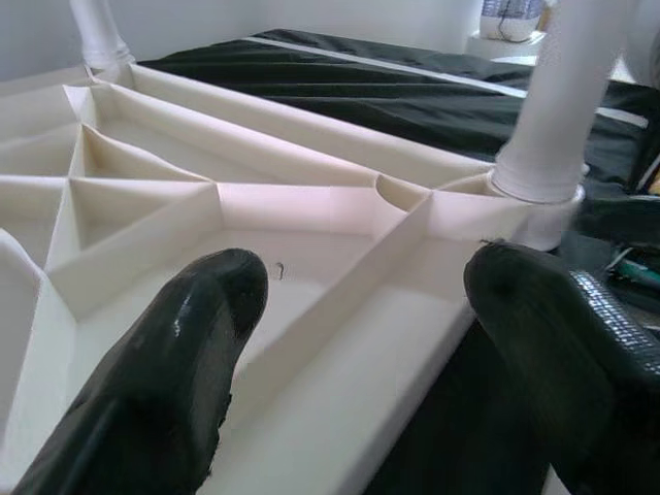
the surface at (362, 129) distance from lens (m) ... 0.370
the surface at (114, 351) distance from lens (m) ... 0.061
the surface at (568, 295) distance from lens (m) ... 0.069
